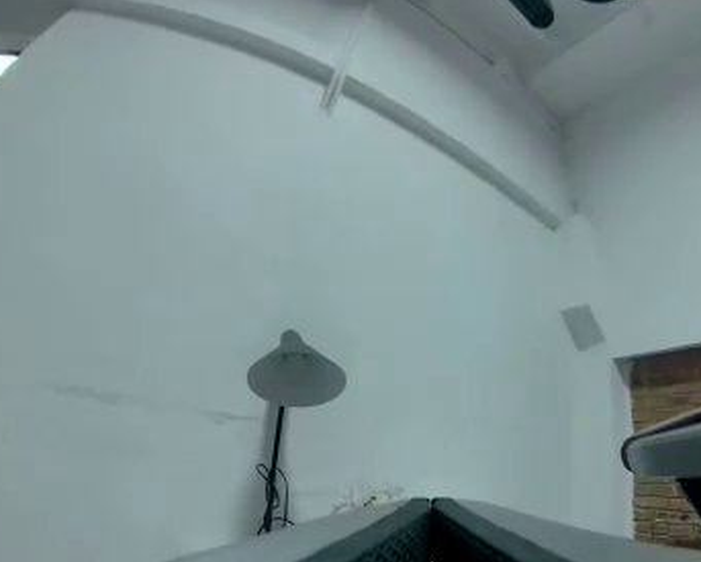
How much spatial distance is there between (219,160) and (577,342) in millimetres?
1526

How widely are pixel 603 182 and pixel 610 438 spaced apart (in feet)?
4.360

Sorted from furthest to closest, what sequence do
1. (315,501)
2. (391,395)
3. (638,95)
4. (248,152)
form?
(638,95) → (248,152) → (391,395) → (315,501)

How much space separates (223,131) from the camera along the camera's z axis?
2.691 feet

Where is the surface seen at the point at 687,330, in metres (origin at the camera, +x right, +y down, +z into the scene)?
(1.314, 0.119, 0.761)

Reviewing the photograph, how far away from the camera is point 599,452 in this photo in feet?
2.863

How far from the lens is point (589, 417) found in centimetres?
98.1

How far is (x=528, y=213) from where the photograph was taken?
4.277 feet

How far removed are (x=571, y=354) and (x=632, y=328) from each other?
30.7 centimetres

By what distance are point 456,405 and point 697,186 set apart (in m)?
1.476

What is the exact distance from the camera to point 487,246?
109.3cm

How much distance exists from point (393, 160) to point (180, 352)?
83.8cm

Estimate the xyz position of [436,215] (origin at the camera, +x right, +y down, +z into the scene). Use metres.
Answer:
(0.282, -0.229, 1.031)

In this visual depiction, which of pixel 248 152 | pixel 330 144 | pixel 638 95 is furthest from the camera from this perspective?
pixel 638 95

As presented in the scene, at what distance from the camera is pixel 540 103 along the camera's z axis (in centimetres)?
171.9

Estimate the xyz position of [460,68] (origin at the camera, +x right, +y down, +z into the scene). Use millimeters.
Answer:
(474, -1067, 1361)

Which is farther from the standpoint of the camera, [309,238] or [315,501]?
[309,238]

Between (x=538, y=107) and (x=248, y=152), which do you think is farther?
(x=538, y=107)

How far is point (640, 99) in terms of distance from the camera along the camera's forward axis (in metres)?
1.220

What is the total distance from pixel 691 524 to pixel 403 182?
178.4 cm

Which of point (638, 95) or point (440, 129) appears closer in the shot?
point (440, 129)

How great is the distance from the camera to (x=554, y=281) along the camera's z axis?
1235mm

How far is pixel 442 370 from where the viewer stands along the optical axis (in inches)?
32.66
